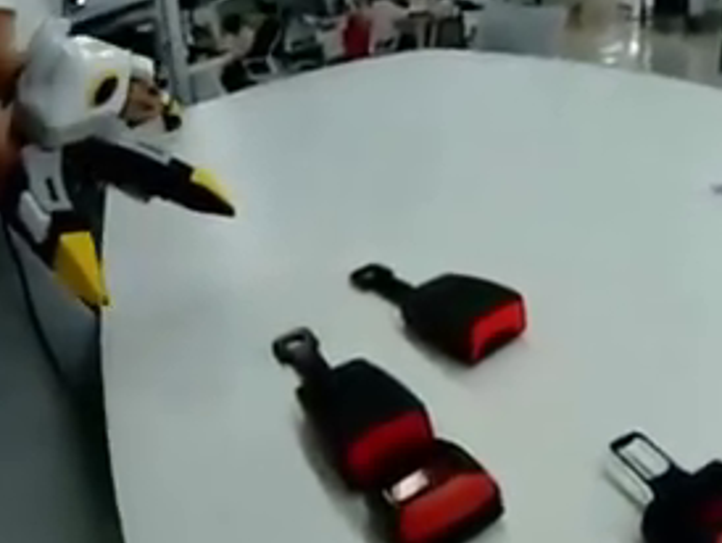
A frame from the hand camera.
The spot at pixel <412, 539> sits eight inches from the camera.
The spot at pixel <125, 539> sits ten inches from the camera.
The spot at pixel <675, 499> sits eight inches from the camera.
